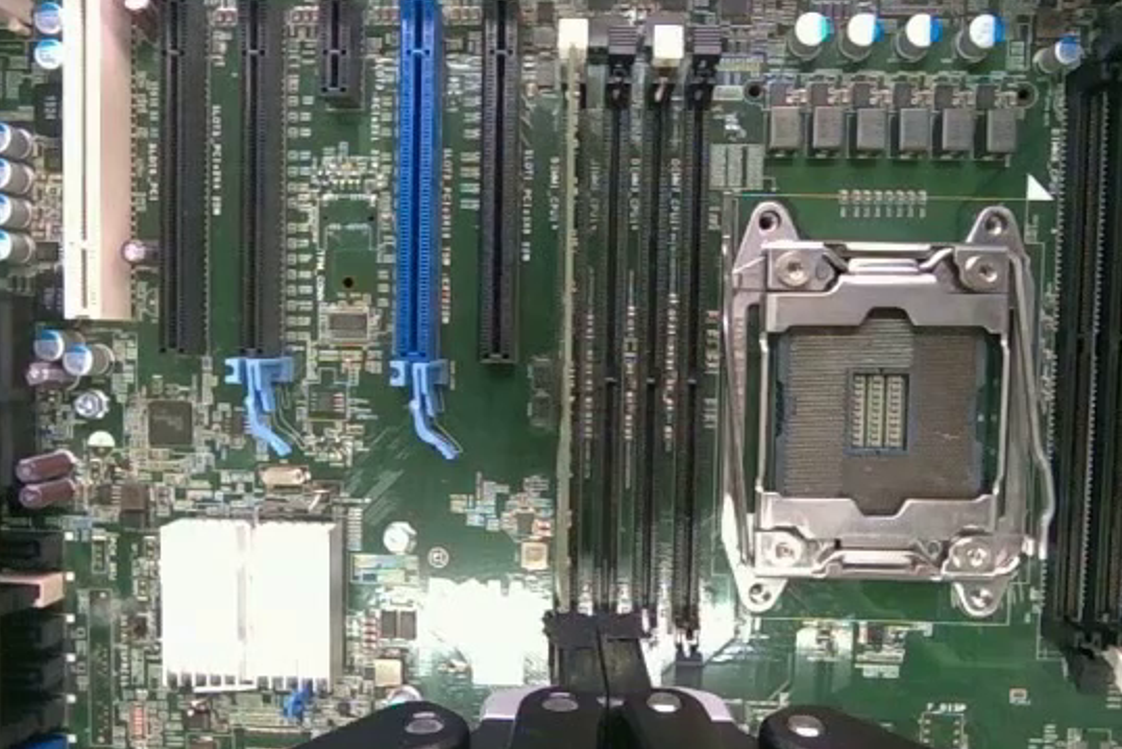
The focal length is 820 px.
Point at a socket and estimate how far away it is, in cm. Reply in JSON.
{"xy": [879, 409], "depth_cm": 20.5}
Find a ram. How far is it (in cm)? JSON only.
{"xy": [568, 332], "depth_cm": 20.6}
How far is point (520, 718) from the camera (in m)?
0.10
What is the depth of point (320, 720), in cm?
21.8
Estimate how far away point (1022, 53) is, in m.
0.20
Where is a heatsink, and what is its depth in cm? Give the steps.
Location: (247, 595)
Opposite edges: (161, 605), (338, 605)
Size in the image = 338 - 161 = 177 px
True size ≈ 4.5 cm
Depth = focal length * true size / size in the image = 820 * 4.5 / 177 = 20.8 cm
